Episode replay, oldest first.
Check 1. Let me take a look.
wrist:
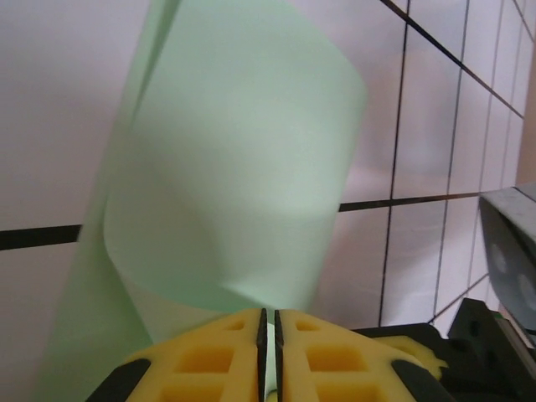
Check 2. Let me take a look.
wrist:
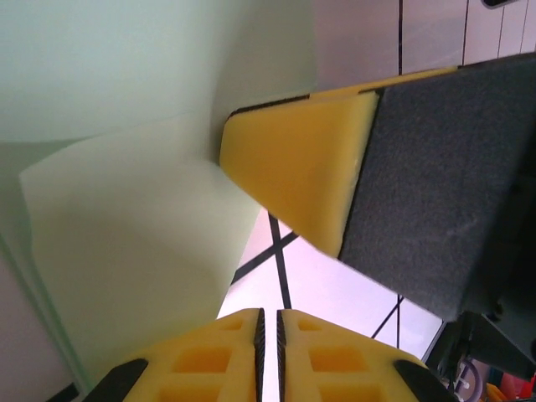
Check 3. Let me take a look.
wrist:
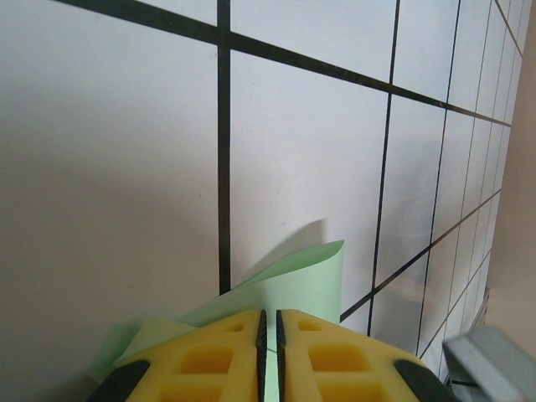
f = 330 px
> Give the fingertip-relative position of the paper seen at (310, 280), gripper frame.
0.5 inches to the right, 0.1 inches up and 0.7 inches forward, gripper frame.
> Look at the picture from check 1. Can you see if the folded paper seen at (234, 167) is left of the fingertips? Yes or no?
yes
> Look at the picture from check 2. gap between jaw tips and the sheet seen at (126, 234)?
My estimate: 1.8 inches.
